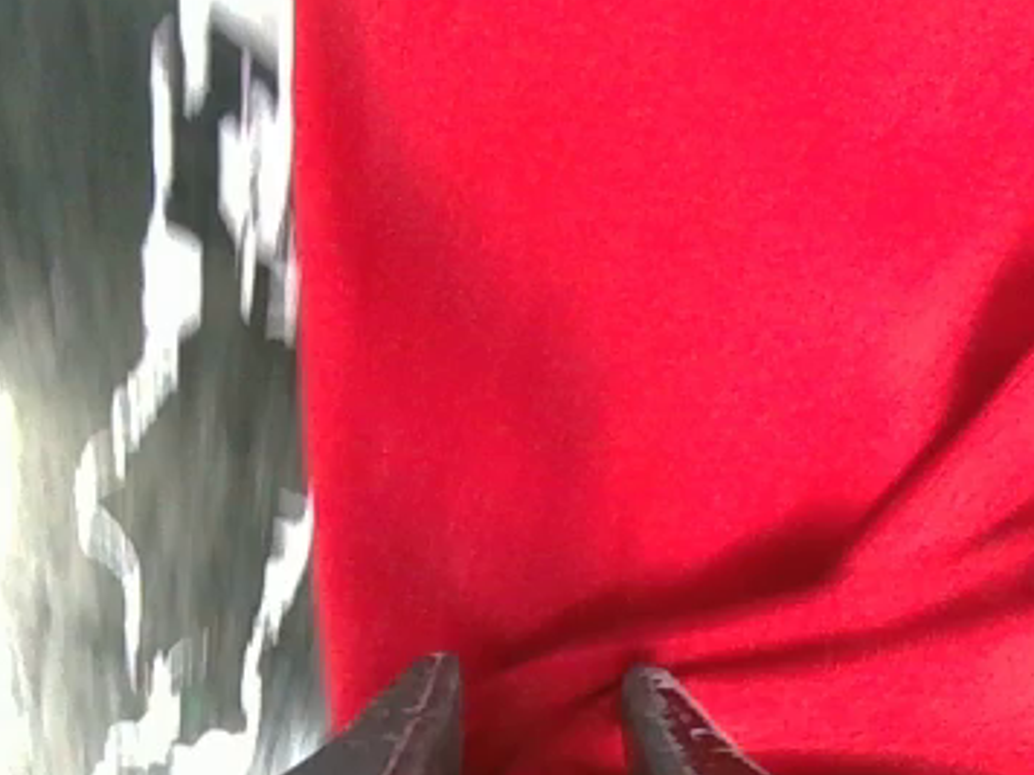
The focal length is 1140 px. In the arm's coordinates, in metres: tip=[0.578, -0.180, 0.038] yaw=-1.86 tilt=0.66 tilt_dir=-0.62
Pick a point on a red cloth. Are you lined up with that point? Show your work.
Red cloth: at (890, 285)
Going straight down, the gripper lands at: (529, 672)
Gap right in the image ~ 0.046 m
Gap up in the image ~ 0.052 m
Image right, in the arm's axes = (cos(yaw), sin(yaw)) = (cos(-1.86), sin(-1.86)) = (-0.285, -0.958)
Image up, in the arm's axes = (-sin(yaw), cos(yaw)) = (0.958, -0.285)
Move = gap right * image right + gap up * image up = 0.046 * (-0.285, -0.958) + 0.052 * (0.958, -0.285) = (0.037, -0.059) m
New position = tip + move = (0.578, -0.180) + (0.037, -0.059) = (0.615, -0.239) m
Length of the move = sqrt(0.037**2 + (-0.059)**2) = 0.070 m
Lined up (within 0.02 m)? 0.070 >= 0.02, so no
